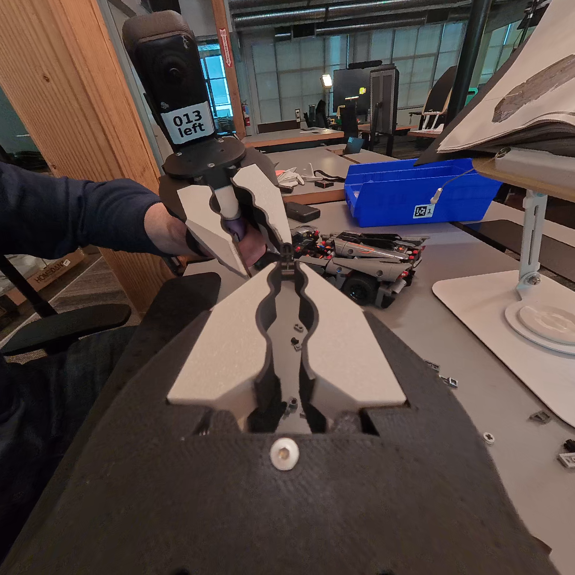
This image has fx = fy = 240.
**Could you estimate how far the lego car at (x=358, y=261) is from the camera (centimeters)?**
33.0

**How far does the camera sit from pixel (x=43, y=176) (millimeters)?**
338

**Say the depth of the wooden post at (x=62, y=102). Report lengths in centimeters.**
48.5

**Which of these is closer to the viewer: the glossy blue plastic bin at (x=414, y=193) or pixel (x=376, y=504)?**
pixel (x=376, y=504)

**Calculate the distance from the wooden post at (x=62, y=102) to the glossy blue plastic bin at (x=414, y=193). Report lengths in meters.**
0.738

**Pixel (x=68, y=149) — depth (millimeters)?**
529

